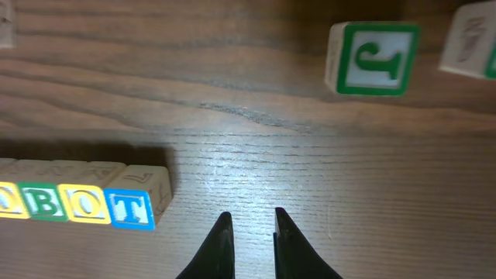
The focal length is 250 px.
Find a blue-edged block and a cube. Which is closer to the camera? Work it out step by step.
Blue-edged block: pixel (128, 201), depth ≈ 15.5 cm
Cube: pixel (373, 46), depth ≈ 10.5 cm
Depths: 10.5 < 15.5
Closer to the camera: cube
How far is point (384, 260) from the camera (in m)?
0.18
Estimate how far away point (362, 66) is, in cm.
10.8
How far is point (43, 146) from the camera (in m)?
0.18
